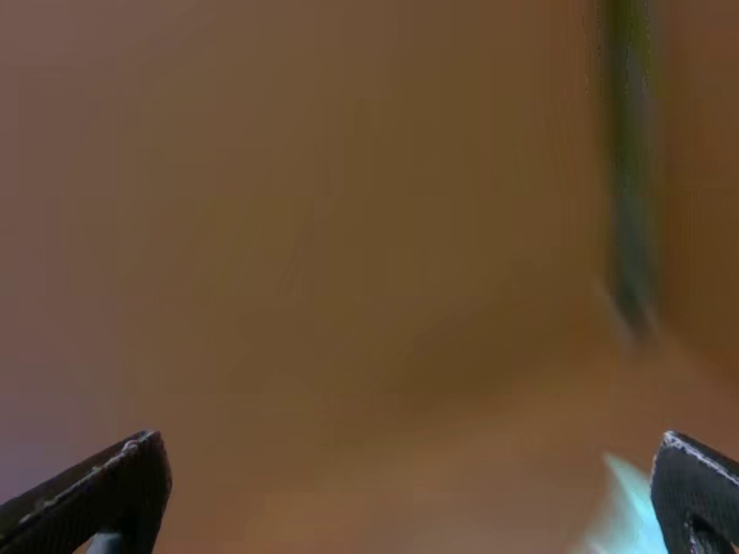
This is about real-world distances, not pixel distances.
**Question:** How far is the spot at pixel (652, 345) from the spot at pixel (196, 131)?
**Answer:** 553 mm

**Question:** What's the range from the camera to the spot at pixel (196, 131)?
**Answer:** 360 mm

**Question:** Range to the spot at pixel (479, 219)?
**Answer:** 459 mm

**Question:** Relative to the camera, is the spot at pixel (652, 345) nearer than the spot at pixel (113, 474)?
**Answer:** no

